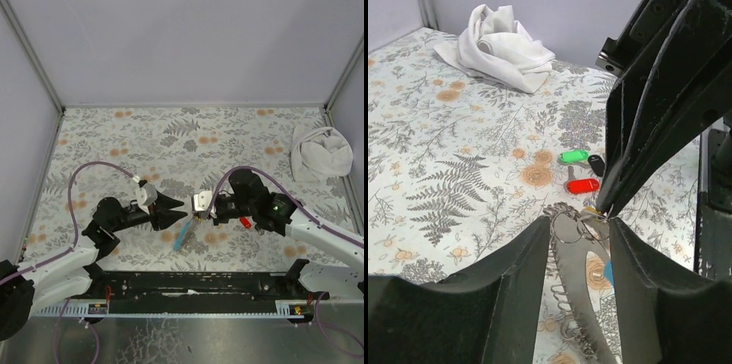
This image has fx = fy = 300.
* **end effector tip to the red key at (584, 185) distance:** 26.9 centimeters.
